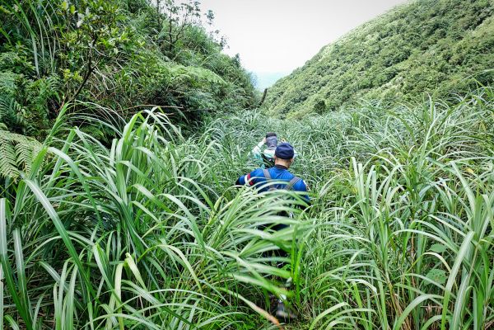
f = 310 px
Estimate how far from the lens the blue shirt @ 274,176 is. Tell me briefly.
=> In this image, the depth of the blue shirt @ 274,176 is roughly 3.09m.
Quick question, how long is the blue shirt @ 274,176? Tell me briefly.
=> In the real world, the longest dimension of the blue shirt @ 274,176 is about 0.65m.
